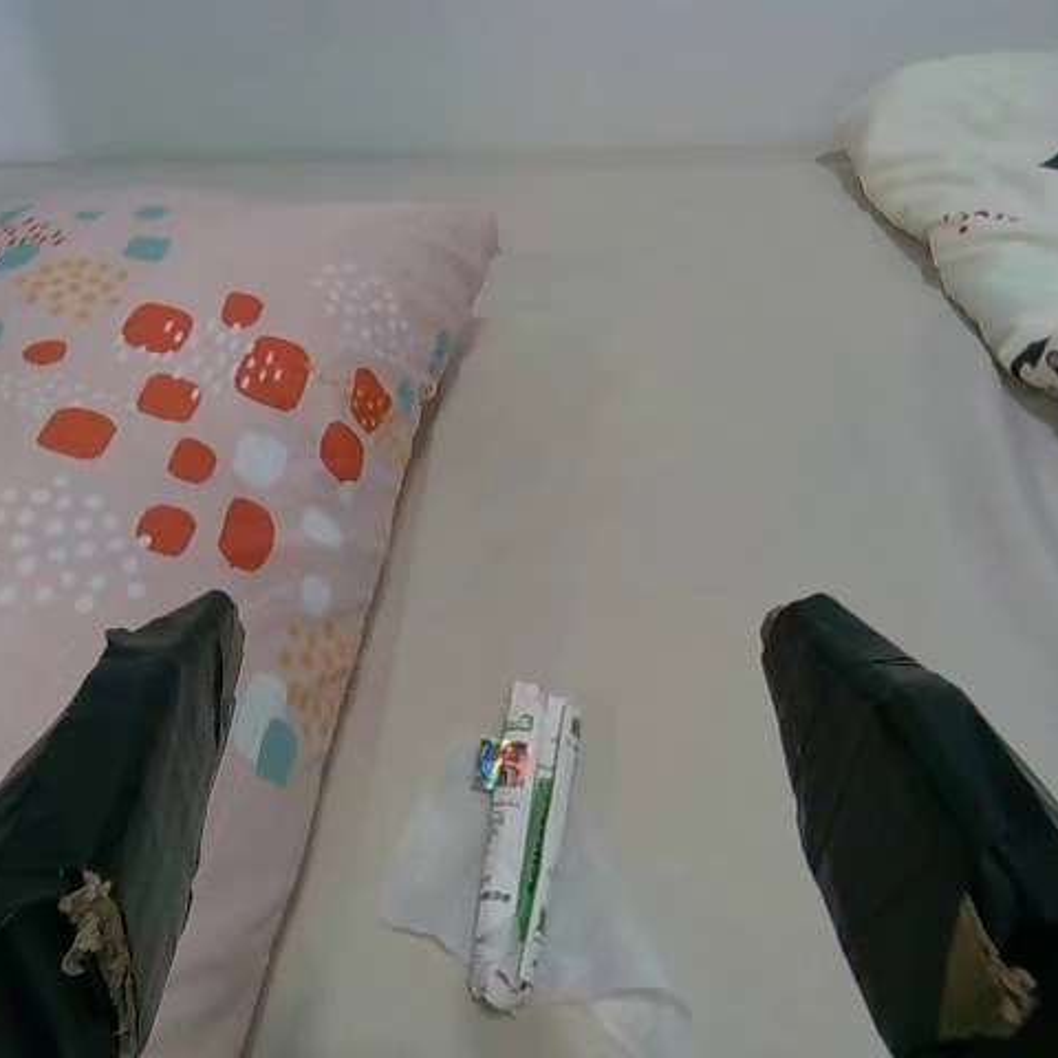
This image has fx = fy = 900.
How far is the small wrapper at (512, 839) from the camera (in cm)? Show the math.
True size ~ 14.4 cm
Endpoints: (483, 1002), (540, 688)
Apparent size = sqrt((540 - 483)**2 + (1002 - 688)**2) = 319 px
Depth = focal length * true size / apparent size = 900 * 14.4 / 319 = 40.6 cm
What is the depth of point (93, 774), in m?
0.07
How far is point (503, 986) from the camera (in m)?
0.34
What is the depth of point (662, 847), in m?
0.38
